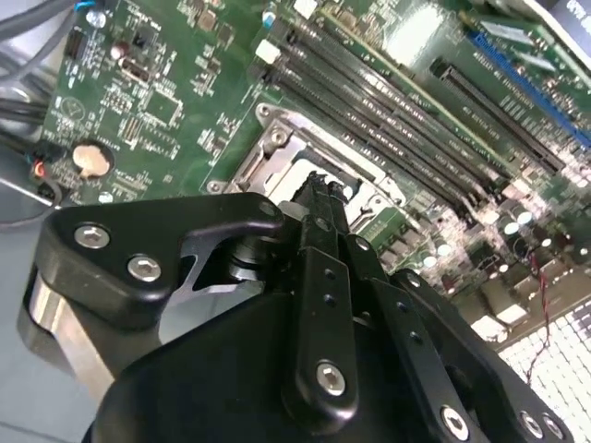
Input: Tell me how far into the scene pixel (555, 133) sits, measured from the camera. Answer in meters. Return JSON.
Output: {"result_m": 0.192}
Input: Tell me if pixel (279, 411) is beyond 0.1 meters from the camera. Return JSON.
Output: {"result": false}
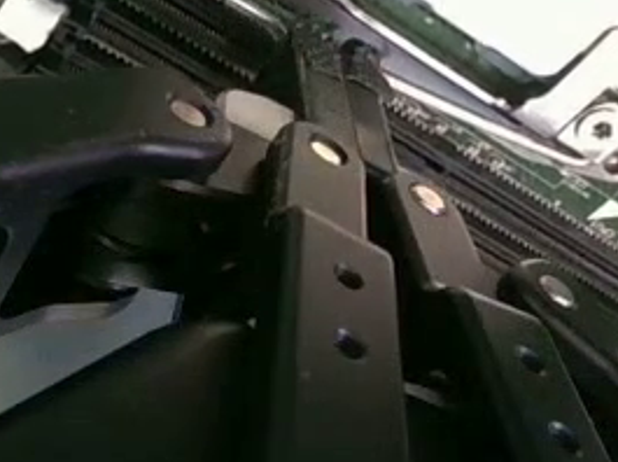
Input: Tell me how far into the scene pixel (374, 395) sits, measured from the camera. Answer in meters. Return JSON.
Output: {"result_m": 0.080}
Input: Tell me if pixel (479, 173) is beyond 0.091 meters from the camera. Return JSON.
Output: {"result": true}
